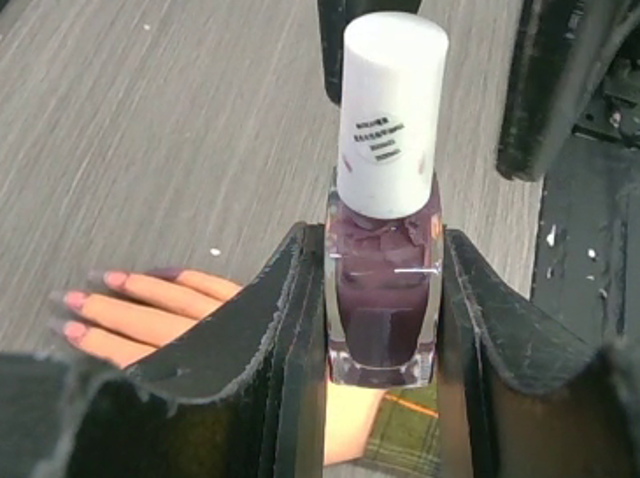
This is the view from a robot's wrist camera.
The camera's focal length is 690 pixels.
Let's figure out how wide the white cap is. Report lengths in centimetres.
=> 1.5 cm.
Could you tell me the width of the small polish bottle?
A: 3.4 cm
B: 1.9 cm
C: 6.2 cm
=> B
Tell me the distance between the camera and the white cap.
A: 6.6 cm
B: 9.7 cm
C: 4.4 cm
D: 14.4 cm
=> B
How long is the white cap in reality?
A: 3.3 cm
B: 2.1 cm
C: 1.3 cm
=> A
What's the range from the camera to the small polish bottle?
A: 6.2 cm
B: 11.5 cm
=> B
